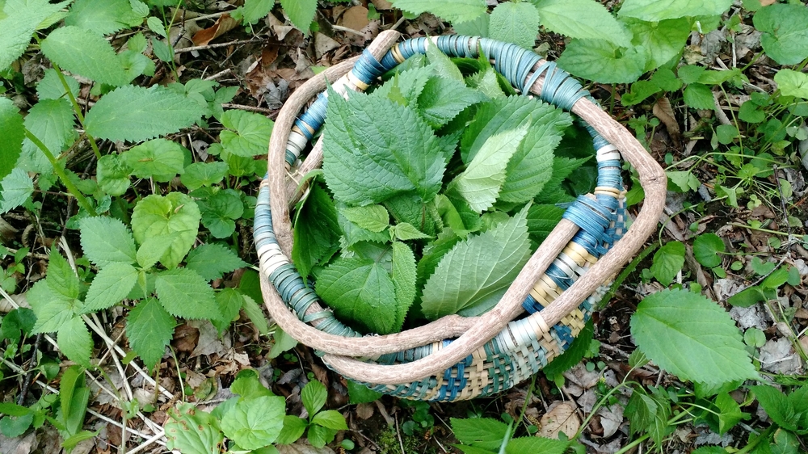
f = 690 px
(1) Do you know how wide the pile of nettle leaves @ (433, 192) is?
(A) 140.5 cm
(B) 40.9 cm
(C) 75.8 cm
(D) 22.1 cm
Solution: (D) 22.1 cm
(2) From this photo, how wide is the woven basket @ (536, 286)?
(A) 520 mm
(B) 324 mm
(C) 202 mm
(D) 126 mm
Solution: (B) 324 mm
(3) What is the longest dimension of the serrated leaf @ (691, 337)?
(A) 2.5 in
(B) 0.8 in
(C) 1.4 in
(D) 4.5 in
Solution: (D) 4.5 in
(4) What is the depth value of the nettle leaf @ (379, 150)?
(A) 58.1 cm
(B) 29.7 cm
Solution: (A) 58.1 cm
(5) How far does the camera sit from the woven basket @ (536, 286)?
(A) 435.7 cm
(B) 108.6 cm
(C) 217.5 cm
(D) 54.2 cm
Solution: (D) 54.2 cm
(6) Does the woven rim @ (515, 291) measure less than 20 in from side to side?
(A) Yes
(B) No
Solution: (A) Yes
